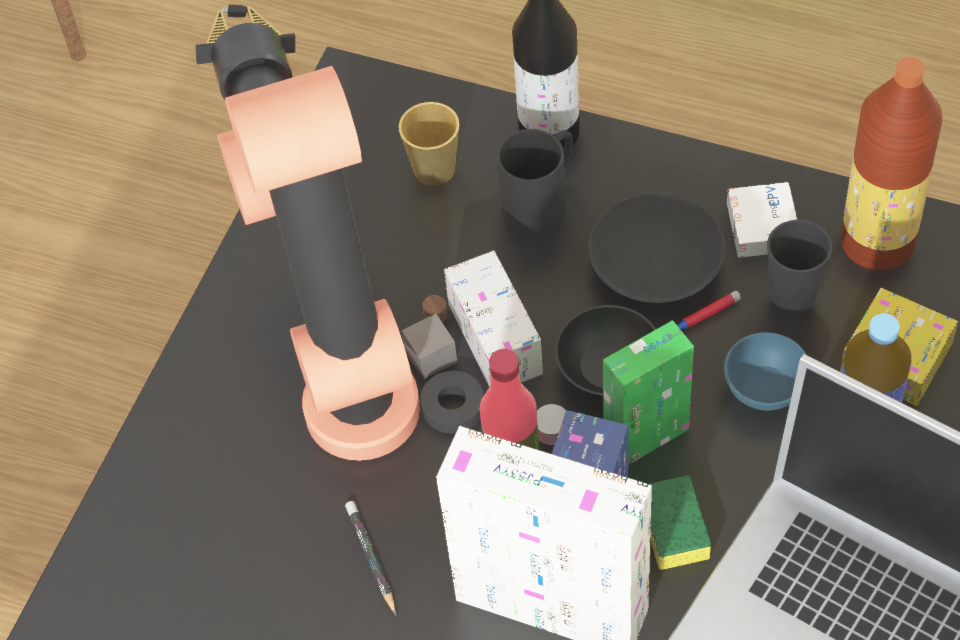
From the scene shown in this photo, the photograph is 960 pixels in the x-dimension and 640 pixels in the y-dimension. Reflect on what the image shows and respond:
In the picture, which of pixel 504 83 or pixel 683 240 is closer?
pixel 683 240

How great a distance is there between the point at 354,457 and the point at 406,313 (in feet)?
0.674

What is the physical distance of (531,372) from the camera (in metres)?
2.227

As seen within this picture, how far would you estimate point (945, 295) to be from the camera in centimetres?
226.8

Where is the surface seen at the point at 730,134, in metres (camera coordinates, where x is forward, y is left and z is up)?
(3.268, -0.420, 0.311)

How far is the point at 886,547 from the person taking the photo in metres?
2.082

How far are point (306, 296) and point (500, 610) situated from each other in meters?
0.391

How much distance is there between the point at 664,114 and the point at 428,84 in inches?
35.19

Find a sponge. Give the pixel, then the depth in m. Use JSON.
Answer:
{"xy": [677, 524], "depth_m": 2.085}

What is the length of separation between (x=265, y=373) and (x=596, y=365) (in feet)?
1.259

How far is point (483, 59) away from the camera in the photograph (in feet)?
11.126

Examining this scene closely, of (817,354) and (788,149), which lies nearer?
(817,354)

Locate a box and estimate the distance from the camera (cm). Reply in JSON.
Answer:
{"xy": [492, 314], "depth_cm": 220.1}

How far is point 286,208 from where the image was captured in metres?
1.941

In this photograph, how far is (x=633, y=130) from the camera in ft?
7.972

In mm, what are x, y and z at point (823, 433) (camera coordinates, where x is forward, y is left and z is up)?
(2029, -357, -118)

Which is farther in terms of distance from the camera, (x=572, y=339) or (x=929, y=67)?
(x=929, y=67)

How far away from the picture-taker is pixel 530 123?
2.376 metres

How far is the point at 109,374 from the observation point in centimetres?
307.8
